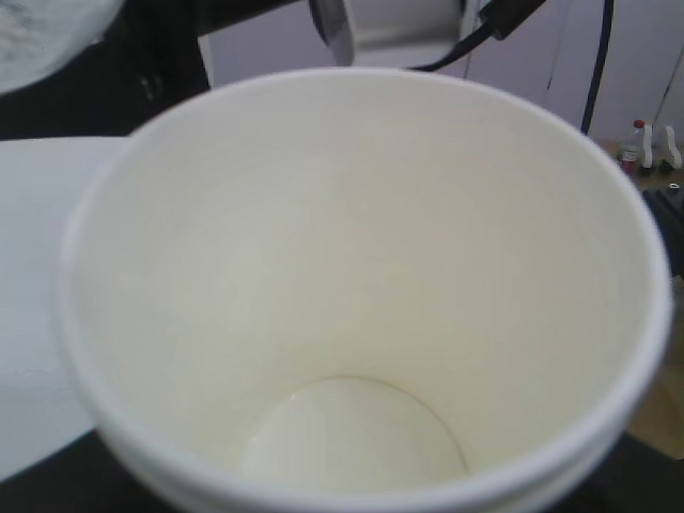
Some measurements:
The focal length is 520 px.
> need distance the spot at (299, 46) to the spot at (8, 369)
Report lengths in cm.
They're about 116.3 cm apart.
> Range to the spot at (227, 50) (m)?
1.307 m.
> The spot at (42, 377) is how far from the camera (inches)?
The camera is 10.7 in from the spot at (42, 377).
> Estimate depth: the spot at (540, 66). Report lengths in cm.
Depth: 135.7 cm.
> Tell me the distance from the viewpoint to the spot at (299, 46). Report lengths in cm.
Looks like 130.0 cm.
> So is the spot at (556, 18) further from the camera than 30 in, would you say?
Yes
